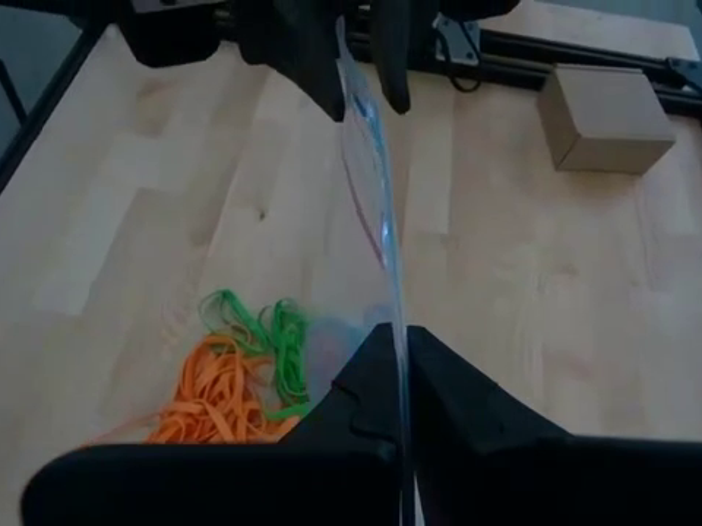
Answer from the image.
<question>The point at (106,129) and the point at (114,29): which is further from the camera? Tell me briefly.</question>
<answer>The point at (114,29) is more distant.</answer>
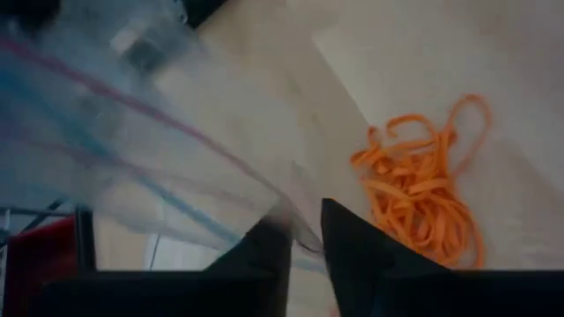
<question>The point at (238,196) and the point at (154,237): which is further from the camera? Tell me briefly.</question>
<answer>The point at (154,237) is more distant.</answer>
